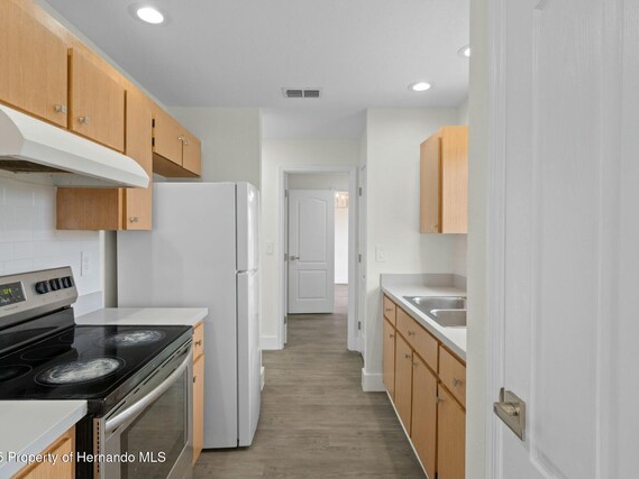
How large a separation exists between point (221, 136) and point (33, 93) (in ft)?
6.58

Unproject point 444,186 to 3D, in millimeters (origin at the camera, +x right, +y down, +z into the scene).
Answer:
(871, -368, 2637)

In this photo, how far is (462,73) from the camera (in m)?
2.52

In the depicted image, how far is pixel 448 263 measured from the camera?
10.6 feet

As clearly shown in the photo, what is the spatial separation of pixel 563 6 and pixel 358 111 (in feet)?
8.98

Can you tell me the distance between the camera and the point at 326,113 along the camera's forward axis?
336 centimetres

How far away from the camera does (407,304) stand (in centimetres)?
235

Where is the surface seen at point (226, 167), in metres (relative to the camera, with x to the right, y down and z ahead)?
(-0.79, -0.61, 3.22)

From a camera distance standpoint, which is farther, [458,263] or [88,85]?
[458,263]

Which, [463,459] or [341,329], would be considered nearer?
[463,459]

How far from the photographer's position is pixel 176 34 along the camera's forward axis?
204 cm

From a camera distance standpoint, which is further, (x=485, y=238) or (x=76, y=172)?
(x=76, y=172)

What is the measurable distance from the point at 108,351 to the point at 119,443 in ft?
1.37

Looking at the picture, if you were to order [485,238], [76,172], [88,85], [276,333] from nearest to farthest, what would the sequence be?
[485,238]
[76,172]
[88,85]
[276,333]

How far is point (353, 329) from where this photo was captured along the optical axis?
4.29 meters

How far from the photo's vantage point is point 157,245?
2.31 m

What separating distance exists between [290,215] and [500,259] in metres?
5.22

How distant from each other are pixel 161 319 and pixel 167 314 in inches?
3.6

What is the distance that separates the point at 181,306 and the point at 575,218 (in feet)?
7.08

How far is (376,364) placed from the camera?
3.28 meters

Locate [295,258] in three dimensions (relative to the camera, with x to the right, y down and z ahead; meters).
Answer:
(-0.37, 0.30, 5.97)

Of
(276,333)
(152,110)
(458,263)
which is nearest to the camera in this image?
(152,110)

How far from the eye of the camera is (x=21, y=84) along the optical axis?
4.00 feet
